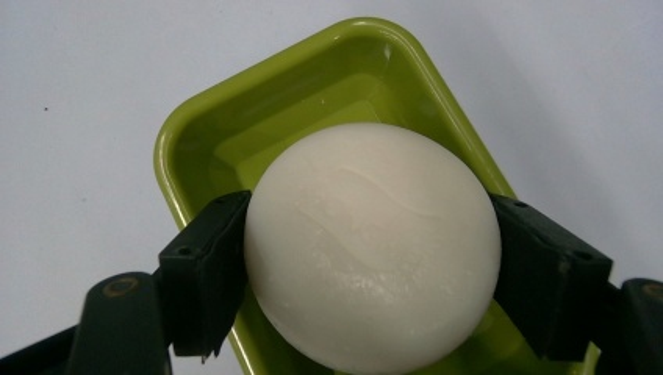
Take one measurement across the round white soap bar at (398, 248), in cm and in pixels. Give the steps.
Actual span ≈ 5.6 cm
Edges: (246, 248), (499, 248)
Span in the image = 499 − 246 = 253 px
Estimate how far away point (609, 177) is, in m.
0.128
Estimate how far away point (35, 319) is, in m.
0.136
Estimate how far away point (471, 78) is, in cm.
13.8
